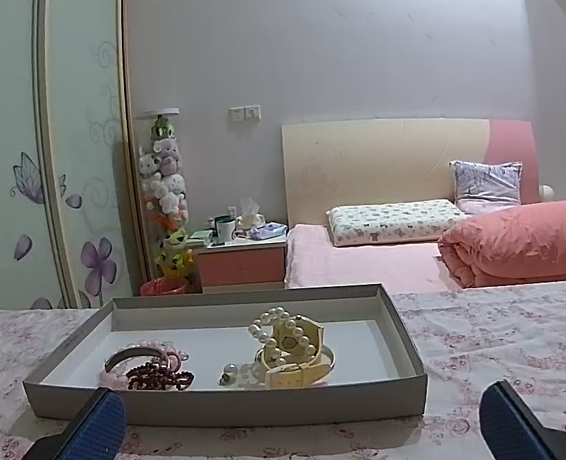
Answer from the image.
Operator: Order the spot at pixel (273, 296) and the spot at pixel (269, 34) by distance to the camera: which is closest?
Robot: the spot at pixel (273, 296)
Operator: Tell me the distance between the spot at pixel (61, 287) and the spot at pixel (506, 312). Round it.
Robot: roughly 1.7 m
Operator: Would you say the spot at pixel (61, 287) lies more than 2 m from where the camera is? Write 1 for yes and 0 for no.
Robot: 0
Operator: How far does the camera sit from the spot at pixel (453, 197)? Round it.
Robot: roughly 2.2 m
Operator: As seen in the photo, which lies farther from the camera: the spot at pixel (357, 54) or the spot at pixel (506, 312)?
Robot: the spot at pixel (357, 54)
